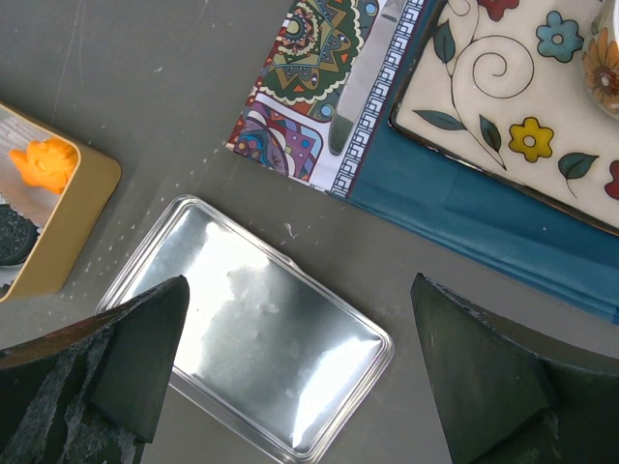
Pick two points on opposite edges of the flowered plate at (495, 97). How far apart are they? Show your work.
Real size ≈ 16.1 cm
Edges: (392, 116), (608, 116)
Apparent size = 608 - 392 = 216 px
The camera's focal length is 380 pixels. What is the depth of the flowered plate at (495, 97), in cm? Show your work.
Depth = focal length × real size / apparent size = 380 × 16.1 / 216 = 28.3 cm
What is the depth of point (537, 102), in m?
0.275
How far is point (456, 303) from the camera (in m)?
0.113
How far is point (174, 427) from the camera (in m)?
0.279
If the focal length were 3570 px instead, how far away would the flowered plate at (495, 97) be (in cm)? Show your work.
Depth = focal length × real size / apparent size = 3570 × 16.1 / 216 = 266.1 cm
